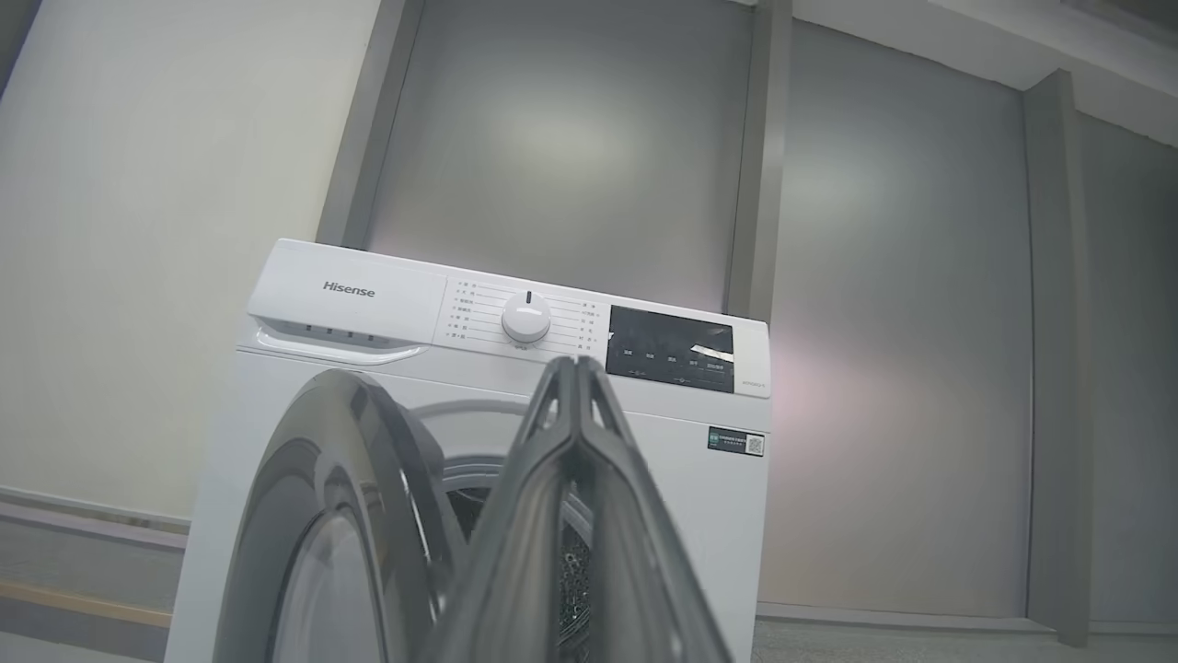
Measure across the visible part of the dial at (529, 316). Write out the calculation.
Actual size ≈ 5.3 cm
Edge pixels: (502, 326), (549, 310)
Size in pixels = √((549 − 502)² + (326 − 310)²) = 50 px
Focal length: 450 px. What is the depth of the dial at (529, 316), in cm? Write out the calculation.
Distance = focal length × actual size / size in pixels = 450 × 5.3 / 50 = 47.7 cm
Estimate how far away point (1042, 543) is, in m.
1.514
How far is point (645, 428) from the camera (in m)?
0.484
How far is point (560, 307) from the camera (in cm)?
50.2
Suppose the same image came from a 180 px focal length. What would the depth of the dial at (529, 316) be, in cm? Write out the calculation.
Distance = focal length × actual size / size in pixels = 180 × 5.3 / 50 = 19.1 cm
